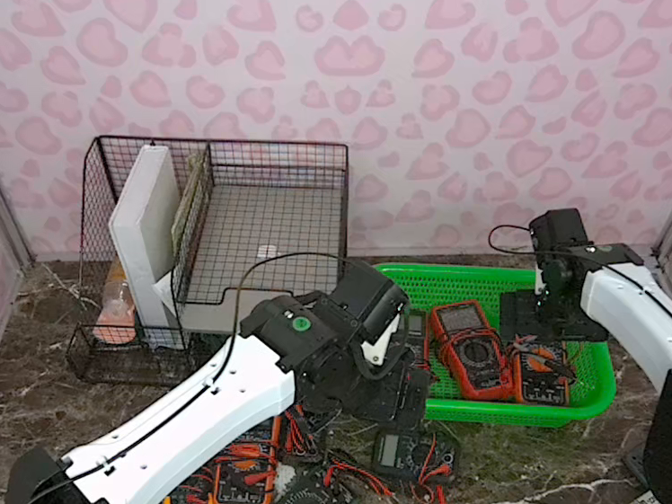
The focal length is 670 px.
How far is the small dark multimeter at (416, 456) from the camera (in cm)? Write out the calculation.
Endpoints: (371, 448), (460, 463)
Actual size ≈ 12.3 cm
Size in the image = √((460 − 371)² + (463 − 448)²) = 90 px
Depth = focal length × actual size / size in the image = 670 × 12.3 / 90 = 91.6 cm
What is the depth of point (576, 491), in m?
0.941
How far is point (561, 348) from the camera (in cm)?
104.1
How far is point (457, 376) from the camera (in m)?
1.022
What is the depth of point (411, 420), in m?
0.720
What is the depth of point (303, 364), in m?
0.542
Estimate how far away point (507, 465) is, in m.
0.963
